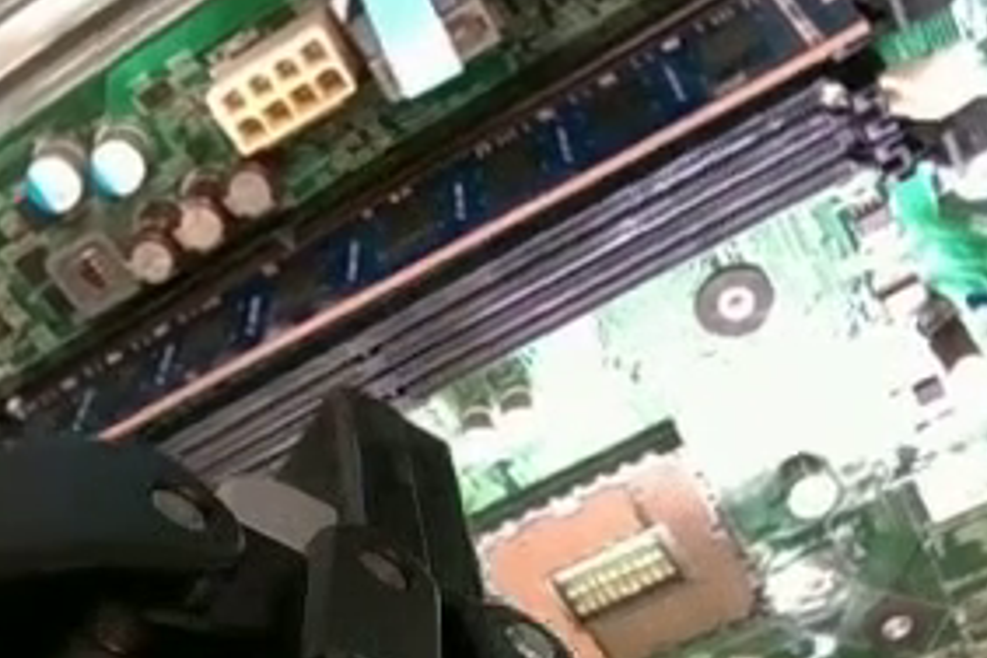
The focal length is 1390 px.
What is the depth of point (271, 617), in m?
0.12
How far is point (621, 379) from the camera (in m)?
0.22
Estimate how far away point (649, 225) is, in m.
0.20
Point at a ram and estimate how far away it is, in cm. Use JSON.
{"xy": [463, 197], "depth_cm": 17.8}
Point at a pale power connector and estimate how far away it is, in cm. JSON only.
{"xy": [281, 89], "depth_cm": 18.4}
